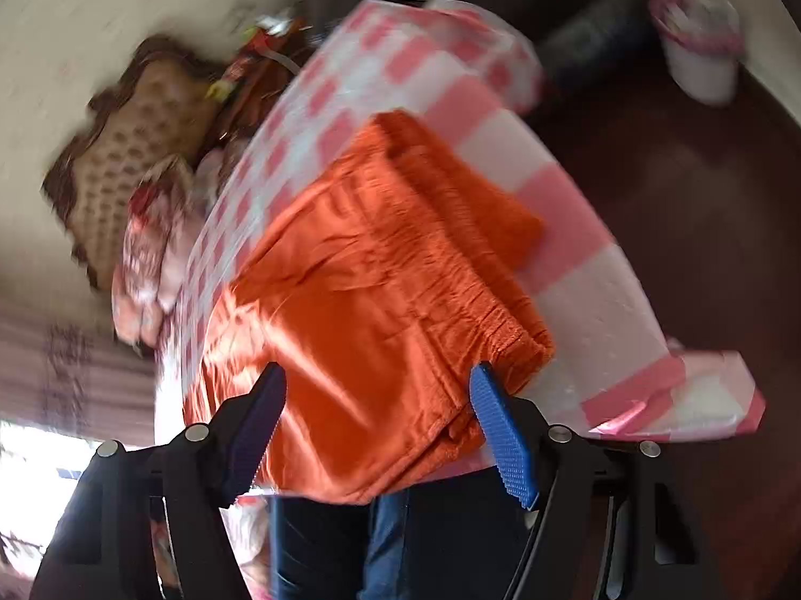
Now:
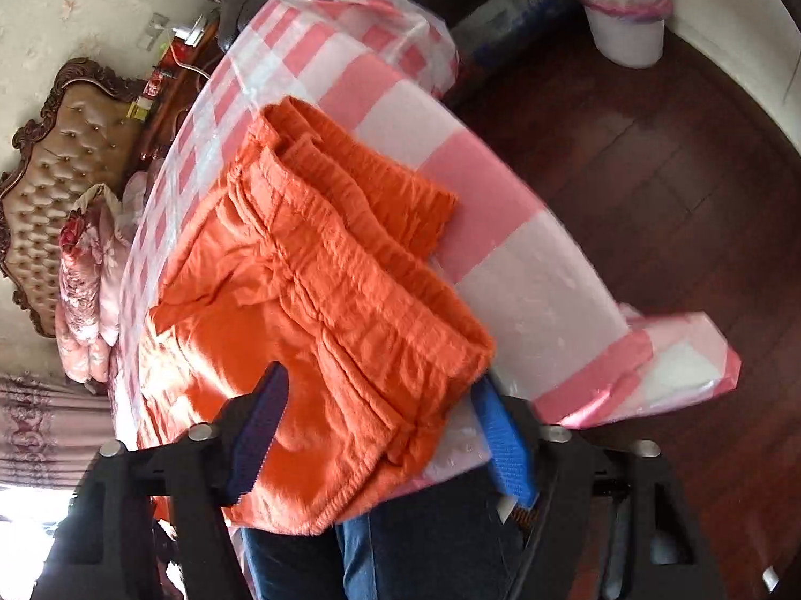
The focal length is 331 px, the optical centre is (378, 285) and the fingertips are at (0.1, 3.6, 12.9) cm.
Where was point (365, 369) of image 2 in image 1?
[446, 354]
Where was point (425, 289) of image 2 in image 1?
[509, 295]
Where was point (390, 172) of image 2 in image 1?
[488, 192]
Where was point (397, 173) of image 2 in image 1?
[494, 194]
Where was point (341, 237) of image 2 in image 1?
[442, 242]
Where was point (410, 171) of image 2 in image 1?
[505, 193]
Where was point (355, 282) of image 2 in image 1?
[450, 281]
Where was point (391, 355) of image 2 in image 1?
[470, 345]
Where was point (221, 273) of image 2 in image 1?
[314, 258]
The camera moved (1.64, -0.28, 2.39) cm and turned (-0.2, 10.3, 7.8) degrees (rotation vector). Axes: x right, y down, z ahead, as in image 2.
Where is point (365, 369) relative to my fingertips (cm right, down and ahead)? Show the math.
Same point in image 1: (446, 354)
Lens distortion: too large to triangulate
Depth by eye ~ 12.1 cm
Right of the camera = (x - centre x) * depth / focal length = (365 - 378) * 12.1 / 331 = -0.5 cm
Down from the camera = (y - centre y) * depth / focal length = (369 - 285) * 12.1 / 331 = 3.1 cm
Offset = (right, down, depth) - fingertips = (-0.5, 3.1, 12.1) - (0.1, 3.6, 12.9) = (-0.6, -0.5, -0.8) cm
Would the fingertips close on that exact spot? yes
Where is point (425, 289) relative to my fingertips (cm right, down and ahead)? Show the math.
Same point in image 1: (509, 295)
Lens distortion: too large to triangulate
Depth by eye ~ 11.9 cm
Right of the camera = (x - centre x) * depth / focal length = (425 - 378) * 11.9 / 331 = 1.7 cm
Down from the camera = (y - centre y) * depth / focal length = (289 - 285) * 11.9 / 331 = 0.1 cm
Offset = (right, down, depth) - fingertips = (1.7, 0.1, 11.9) - (0.1, 3.6, 12.9) = (1.6, -3.5, -1.0) cm
Would the fingertips close on that exact spot? no
